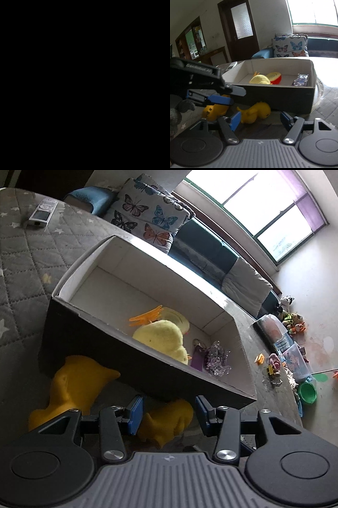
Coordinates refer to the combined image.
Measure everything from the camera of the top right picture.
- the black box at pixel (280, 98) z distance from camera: 0.19 metres
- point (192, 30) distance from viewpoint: 2.53 metres
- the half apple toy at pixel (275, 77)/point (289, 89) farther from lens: The half apple toy at pixel (275, 77)
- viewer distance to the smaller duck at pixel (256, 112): 0.19 metres
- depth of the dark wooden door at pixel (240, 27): 2.26 metres
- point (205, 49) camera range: 2.47 metres
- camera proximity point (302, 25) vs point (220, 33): Point (302, 25)
